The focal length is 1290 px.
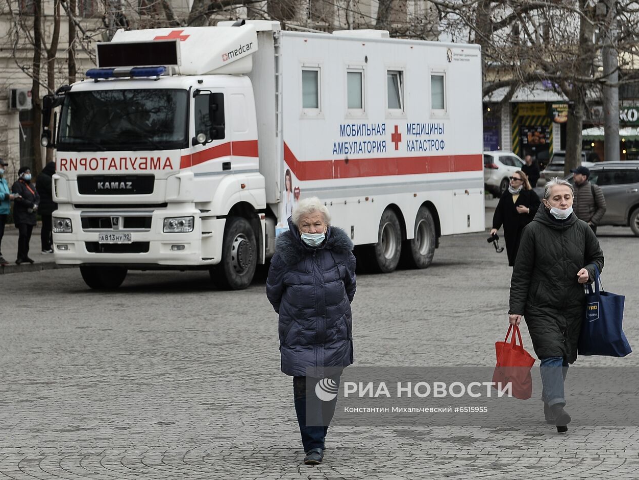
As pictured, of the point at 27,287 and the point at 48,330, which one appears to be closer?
the point at 48,330

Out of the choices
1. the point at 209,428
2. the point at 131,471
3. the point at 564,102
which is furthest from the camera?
the point at 564,102

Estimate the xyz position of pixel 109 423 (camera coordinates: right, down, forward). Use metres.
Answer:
(-1.33, 1.16, 8.17)

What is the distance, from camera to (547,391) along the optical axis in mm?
7538

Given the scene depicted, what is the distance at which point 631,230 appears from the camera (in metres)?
29.7

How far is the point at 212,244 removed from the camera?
16705mm

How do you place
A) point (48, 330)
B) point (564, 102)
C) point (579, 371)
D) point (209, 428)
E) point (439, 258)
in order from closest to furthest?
point (209, 428) → point (579, 371) → point (48, 330) → point (439, 258) → point (564, 102)

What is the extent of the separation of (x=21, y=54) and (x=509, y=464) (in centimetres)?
2705

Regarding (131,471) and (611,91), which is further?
(611,91)

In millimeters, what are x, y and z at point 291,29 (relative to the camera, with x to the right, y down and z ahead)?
(-521, -3935, 24183)

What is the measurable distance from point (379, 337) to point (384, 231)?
7.68 metres

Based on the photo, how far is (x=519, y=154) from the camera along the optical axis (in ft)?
218

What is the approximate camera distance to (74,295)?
1708 centimetres

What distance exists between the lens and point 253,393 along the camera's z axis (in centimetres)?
926

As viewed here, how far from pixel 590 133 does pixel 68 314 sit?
166 ft

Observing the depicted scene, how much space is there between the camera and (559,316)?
24.8 feet

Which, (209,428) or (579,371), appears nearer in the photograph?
(209,428)

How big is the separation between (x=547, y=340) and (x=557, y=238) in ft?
1.96

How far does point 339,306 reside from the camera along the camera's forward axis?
269 inches

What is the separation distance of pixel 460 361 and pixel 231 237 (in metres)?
6.78

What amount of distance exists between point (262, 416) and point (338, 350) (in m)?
1.70

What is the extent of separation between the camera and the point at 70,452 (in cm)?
725

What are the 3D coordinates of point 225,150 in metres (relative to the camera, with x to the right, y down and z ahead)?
(-1.23, -1.17, 16.82)
